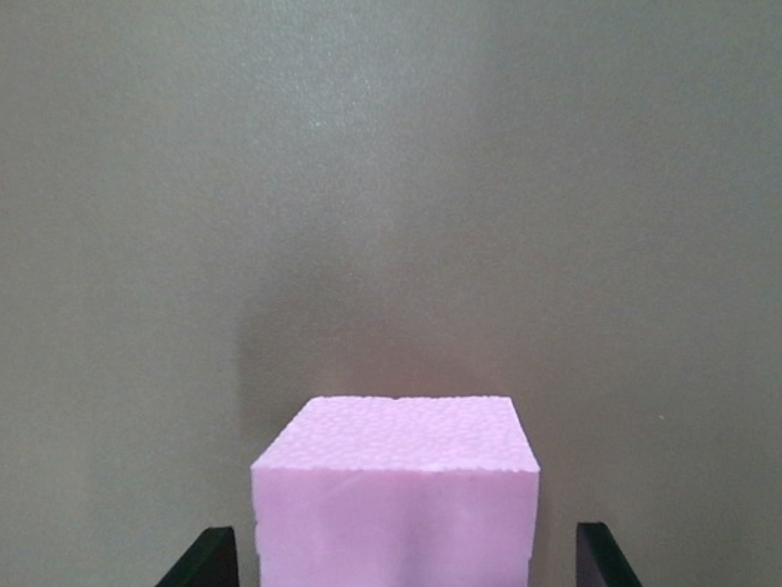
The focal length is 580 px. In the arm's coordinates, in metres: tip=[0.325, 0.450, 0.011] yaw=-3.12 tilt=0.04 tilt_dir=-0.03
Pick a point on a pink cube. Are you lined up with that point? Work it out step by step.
Pink cube: at (397, 546)
Going straight down, the gripper lands at: (407, 534)
Error right in the picture ≈ 0.002 m
Error up in the picture ≈ 0.018 m, after correcting for the viewing angle (in raw pixels, the point is below the landing spot)
Picture right, in the arm's axes = (cos(yaw), sin(yaw)) = (cos(-3.12), sin(-3.12)) = (-1.000, -0.022)
Picture up, in the arm's axes = (-sin(yaw), cos(yaw)) = (0.022, -1.000)
Move = error right × picture right + error up × picture up = 0.002 × (-1.000, -0.022) + 0.018 × (0.022, -1.000) = (-0.002, -0.018) m
Target = tip + move = (0.325, 0.450) + (-0.002, -0.018) = (0.323, 0.432) m
Distance to move = √((-0.002)² + (-0.018)²) = 0.018 m
Lined up (within 0.02 m)? 0.018 < 0.02, so yes
